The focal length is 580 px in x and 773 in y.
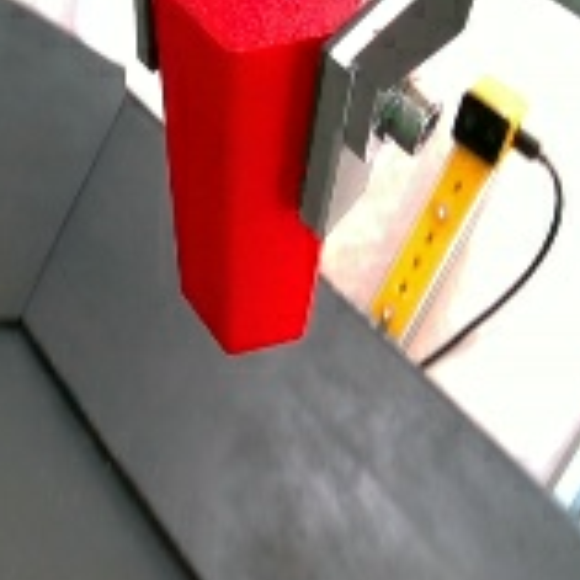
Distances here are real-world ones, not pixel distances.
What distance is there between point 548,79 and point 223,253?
46.9 centimetres

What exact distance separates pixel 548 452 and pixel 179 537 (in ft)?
1.033

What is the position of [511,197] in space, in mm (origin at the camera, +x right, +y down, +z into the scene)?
(194, -62, 538)

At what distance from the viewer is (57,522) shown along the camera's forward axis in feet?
1.087

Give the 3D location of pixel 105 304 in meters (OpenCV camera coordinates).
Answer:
(-0.147, 0.009, 0.450)

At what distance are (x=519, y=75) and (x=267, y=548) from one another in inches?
14.98

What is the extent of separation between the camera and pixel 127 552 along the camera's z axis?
0.357 metres

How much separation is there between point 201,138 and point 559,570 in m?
0.365

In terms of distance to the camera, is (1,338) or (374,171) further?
(374,171)

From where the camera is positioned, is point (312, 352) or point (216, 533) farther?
point (312, 352)

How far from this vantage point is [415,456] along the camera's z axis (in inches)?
16.75

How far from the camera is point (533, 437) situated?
52.1 centimetres

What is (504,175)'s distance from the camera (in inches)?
21.32

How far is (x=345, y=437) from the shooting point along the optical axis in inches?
16.70

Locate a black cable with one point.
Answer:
(555, 216)

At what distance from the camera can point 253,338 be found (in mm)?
179

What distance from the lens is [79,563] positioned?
1.061 ft

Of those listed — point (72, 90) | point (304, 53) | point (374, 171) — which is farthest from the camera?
point (374, 171)
